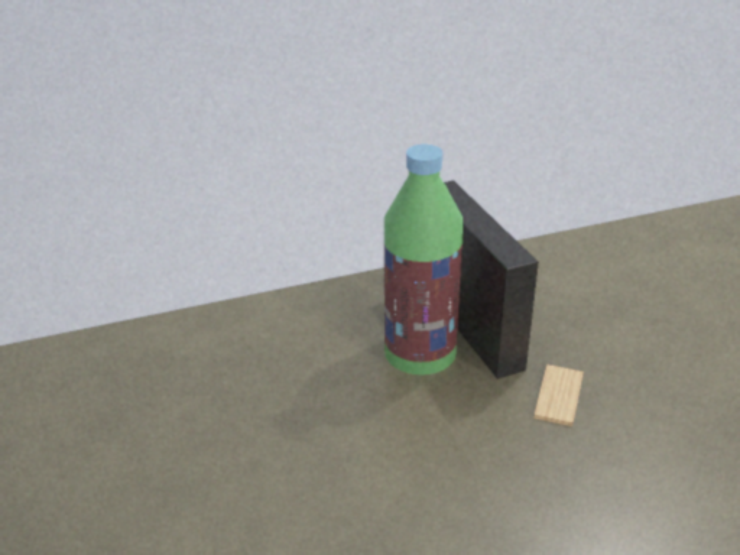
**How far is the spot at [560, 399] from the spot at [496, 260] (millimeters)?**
Around 138 mm

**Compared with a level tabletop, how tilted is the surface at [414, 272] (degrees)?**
Around 90 degrees

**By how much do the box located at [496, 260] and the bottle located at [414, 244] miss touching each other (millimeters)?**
Around 13 mm

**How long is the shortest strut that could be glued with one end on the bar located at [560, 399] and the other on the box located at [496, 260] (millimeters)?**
Around 17 mm

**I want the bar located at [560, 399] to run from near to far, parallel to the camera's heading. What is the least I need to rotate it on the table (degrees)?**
Around 19 degrees

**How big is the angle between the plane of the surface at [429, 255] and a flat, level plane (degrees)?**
Around 90 degrees

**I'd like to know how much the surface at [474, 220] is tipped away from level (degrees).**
Around 1 degree

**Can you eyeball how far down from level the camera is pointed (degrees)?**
Around 35 degrees

